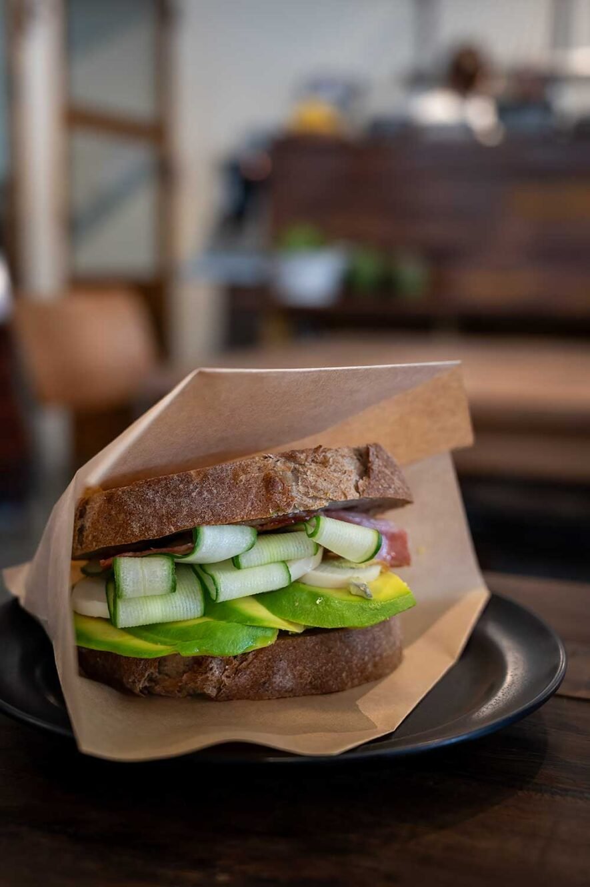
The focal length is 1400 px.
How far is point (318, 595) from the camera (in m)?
0.522
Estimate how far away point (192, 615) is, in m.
0.513
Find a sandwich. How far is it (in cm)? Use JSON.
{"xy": [245, 577], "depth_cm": 51.4}
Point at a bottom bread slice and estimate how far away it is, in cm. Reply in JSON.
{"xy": [259, 668], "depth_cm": 52.2}
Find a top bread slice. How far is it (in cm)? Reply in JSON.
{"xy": [239, 494], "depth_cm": 50.8}
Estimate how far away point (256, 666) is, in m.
0.521
